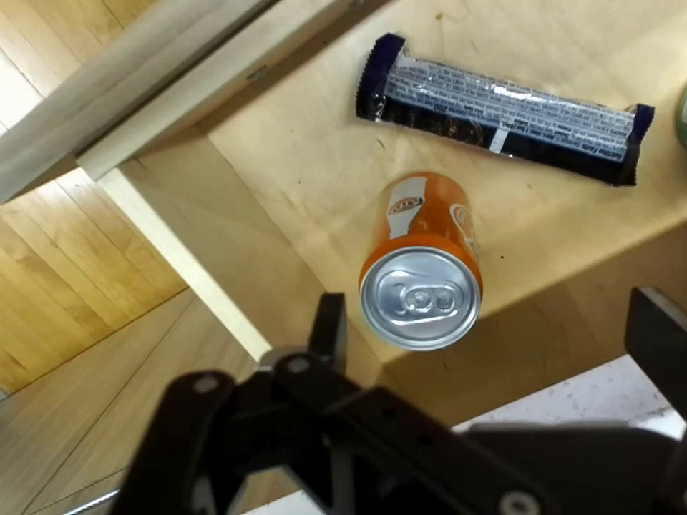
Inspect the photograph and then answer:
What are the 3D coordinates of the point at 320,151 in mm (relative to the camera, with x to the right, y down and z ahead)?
(-13, -63, 311)

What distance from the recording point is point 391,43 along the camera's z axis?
265 mm

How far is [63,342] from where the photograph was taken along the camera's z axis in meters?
1.352

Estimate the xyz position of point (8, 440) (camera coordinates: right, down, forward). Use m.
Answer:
(-0.579, 0.319, 0.966)

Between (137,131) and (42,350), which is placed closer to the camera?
(137,131)

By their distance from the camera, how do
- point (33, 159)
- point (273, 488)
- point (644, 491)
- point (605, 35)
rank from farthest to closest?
point (273, 488) > point (605, 35) > point (33, 159) > point (644, 491)

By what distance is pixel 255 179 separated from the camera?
0.325 meters

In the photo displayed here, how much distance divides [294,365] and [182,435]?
0.092ft

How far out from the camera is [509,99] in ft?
0.863

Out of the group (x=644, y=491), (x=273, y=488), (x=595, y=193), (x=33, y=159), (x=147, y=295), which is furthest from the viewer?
(x=147, y=295)

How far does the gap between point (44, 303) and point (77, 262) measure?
6.22 inches

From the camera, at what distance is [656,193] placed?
29.0cm

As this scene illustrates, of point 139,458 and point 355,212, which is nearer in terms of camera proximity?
point 139,458

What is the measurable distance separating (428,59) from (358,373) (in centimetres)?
19.9

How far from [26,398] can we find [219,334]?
761 mm

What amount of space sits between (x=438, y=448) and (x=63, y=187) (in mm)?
1270

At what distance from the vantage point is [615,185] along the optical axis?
0.279 metres

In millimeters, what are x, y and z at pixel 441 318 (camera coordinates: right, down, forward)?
(43, 27, 227)

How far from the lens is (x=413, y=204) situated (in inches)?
10.10

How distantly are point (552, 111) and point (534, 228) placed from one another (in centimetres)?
7.5

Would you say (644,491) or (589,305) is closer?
(644,491)

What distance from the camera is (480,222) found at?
314 millimetres

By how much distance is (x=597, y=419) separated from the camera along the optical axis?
0.657 ft
